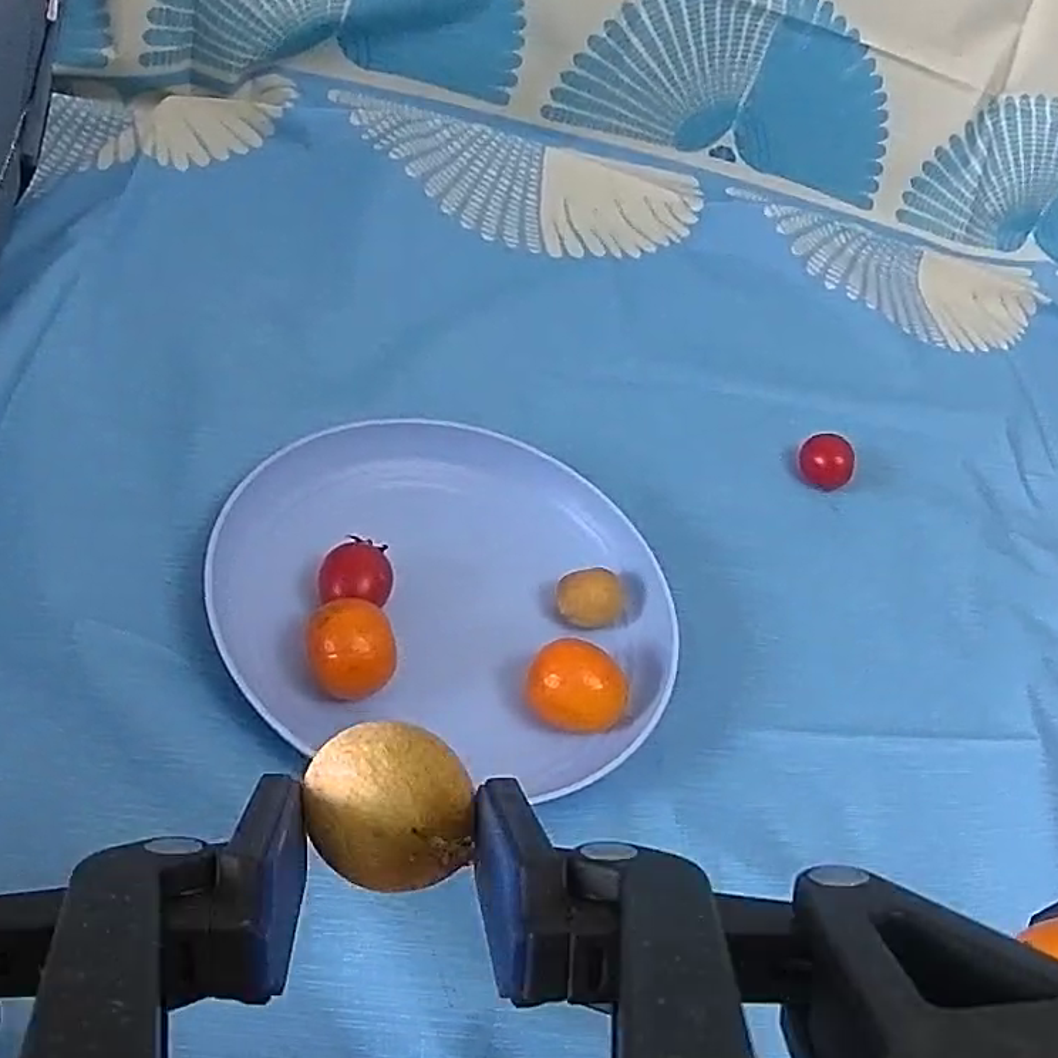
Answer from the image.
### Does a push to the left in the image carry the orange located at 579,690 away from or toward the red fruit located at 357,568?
toward

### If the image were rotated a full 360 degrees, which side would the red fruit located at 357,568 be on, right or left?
left

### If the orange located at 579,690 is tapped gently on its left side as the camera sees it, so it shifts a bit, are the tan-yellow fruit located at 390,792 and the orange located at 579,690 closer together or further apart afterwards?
further apart

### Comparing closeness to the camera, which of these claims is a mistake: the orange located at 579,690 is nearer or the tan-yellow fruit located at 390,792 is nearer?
the orange is nearer

